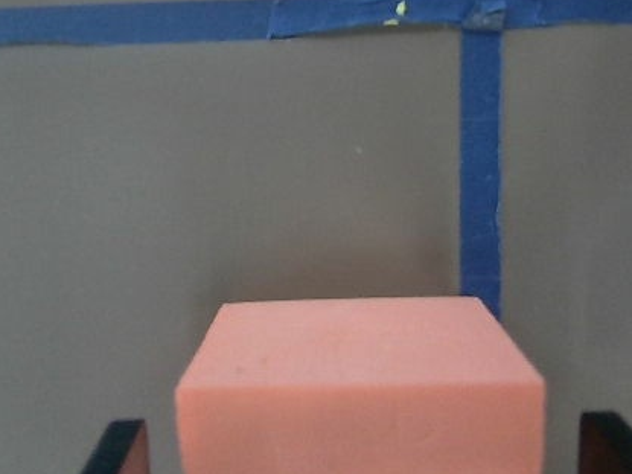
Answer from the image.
(1) wrist view, fingers at the orange block, up or down?
Solution: up
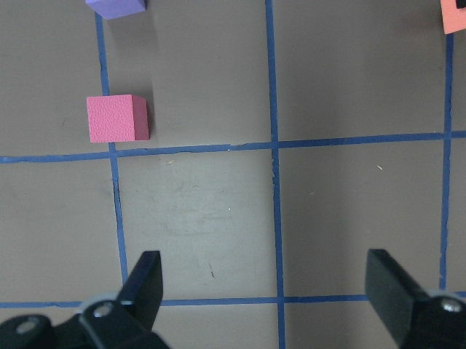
(2) wrist view, fingers at the purple block at (117, 11), up or down?
Solution: up
